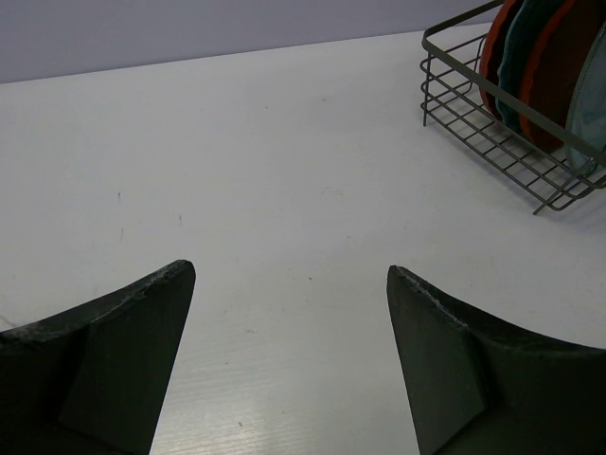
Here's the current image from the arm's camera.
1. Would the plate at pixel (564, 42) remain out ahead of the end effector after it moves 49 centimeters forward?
no
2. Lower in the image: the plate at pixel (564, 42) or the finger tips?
the finger tips
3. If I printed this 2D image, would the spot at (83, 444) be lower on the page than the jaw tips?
yes
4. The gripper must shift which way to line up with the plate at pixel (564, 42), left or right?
right
